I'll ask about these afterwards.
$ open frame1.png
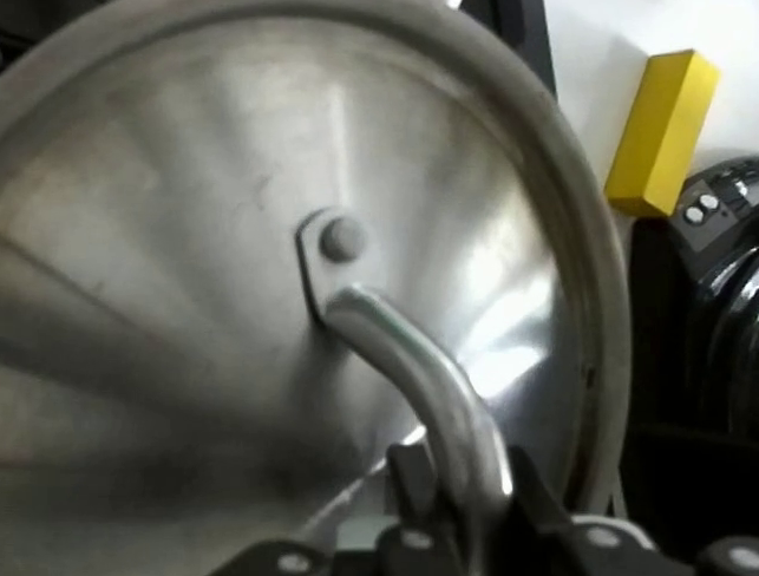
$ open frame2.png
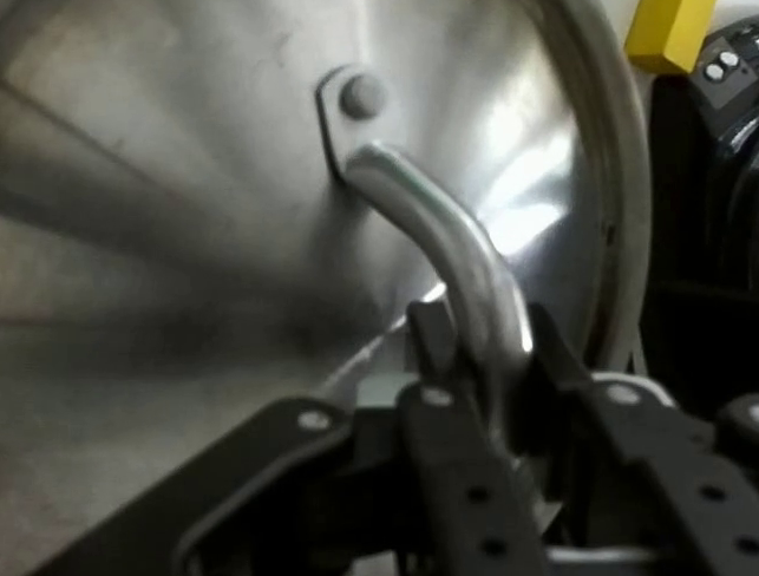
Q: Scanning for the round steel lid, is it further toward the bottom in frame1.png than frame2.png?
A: yes
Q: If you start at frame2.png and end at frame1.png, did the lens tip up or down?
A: up
